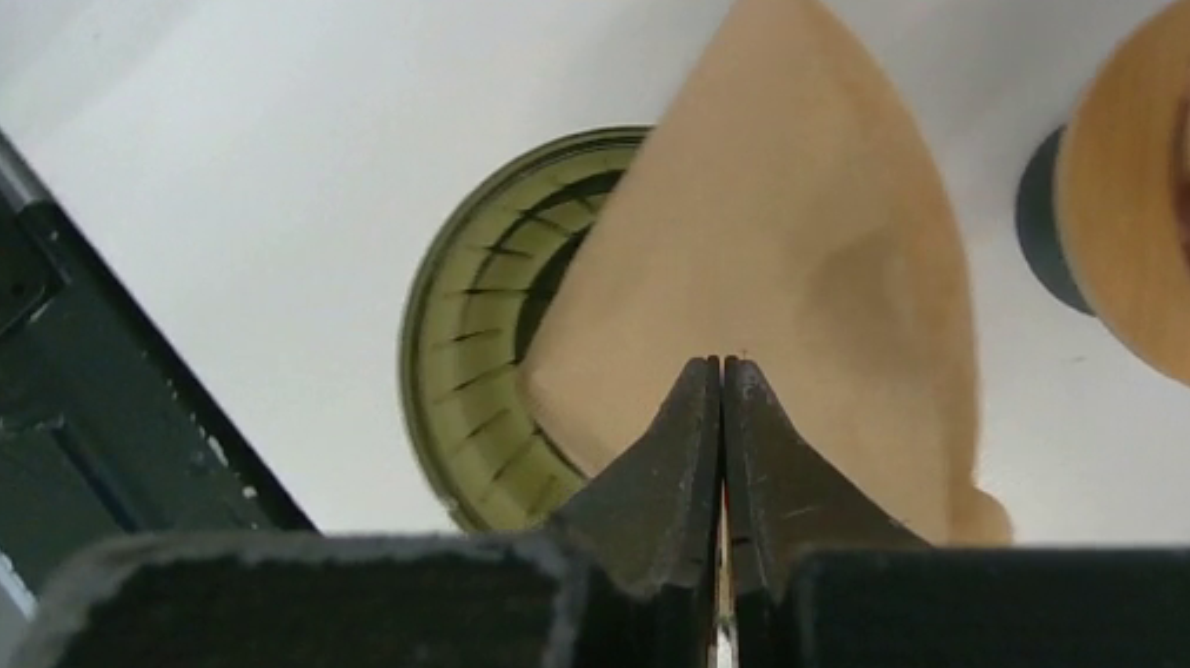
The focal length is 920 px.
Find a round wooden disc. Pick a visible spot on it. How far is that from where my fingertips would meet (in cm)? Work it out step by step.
Where the fingertips would meet: pixel (722, 376), depth ≈ 14.9 cm
Round wooden disc: pixel (1113, 182), depth ≈ 25.3 cm
Ahead = object depth − fingertip depth = 25.3 − 14.9 = 10.4 cm
Right of the fingertips ≈ 10.7 cm
Down from the fingertips ≈ -4.2 cm
Total distance = √(ahead² + right² + down²) = √(10.4² + 10.7² + (-4.2)²) = 15.5 cm
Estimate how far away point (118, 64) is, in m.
0.433
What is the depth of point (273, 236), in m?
0.426
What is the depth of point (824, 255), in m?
0.169
